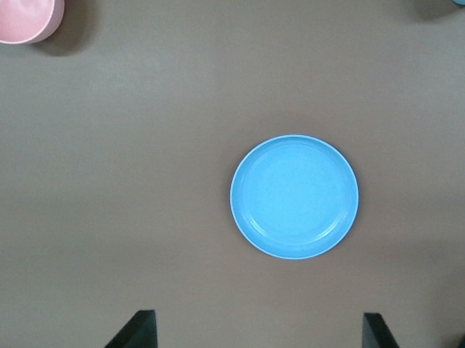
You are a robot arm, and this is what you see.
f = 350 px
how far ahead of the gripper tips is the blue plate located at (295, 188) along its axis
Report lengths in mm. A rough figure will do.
About 401 mm
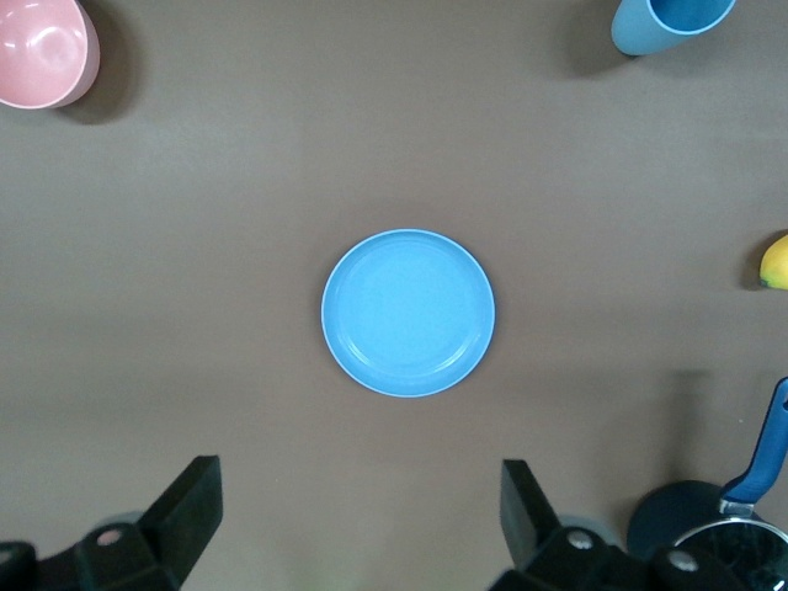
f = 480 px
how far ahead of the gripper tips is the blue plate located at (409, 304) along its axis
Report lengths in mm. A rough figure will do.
About 403 mm
